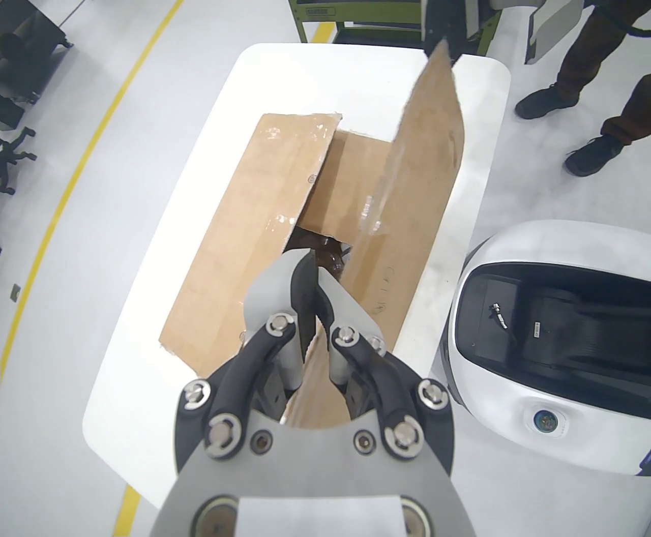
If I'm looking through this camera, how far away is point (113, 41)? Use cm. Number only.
193
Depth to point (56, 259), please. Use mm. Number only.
1470
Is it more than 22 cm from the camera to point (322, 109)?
Yes
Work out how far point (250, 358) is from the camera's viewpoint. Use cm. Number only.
8
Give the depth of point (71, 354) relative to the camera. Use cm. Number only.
128
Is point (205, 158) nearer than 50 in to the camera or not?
Yes
